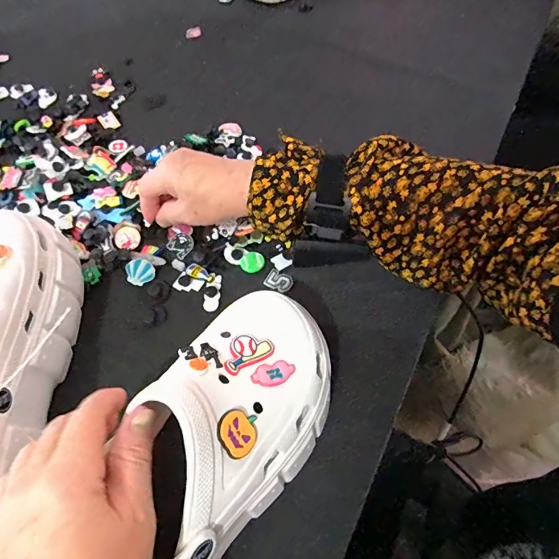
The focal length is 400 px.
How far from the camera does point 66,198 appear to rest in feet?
1.435

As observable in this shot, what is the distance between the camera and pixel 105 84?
546mm

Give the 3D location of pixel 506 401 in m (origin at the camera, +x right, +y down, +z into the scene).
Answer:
(0.493, 0.264, 0.869)

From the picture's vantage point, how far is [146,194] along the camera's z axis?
366 mm

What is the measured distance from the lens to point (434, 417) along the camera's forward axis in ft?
2.967

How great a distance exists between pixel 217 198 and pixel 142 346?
0.149 meters

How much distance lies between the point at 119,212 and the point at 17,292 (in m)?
0.166

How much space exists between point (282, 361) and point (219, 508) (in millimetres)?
93

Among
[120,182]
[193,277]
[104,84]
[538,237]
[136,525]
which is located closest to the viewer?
[136,525]

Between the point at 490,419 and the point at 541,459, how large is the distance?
142 mm

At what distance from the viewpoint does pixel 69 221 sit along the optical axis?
1.369 feet

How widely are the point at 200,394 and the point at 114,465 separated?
55 mm

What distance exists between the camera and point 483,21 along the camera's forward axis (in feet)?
2.928

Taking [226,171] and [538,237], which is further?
[226,171]

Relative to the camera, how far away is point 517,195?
0.263m

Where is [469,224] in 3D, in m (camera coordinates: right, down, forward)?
(0.135, -0.039, 0.284)

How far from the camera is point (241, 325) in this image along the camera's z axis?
28.3 centimetres

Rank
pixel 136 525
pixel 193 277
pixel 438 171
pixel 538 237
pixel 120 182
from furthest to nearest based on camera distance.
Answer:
1. pixel 120 182
2. pixel 193 277
3. pixel 438 171
4. pixel 538 237
5. pixel 136 525

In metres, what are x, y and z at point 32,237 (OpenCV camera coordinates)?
(-0.195, -0.033, 0.317)

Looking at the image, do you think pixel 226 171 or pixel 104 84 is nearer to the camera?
pixel 226 171

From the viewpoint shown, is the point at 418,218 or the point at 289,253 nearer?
the point at 418,218

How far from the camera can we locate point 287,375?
0.867 ft

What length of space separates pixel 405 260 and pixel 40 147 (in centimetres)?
43.4
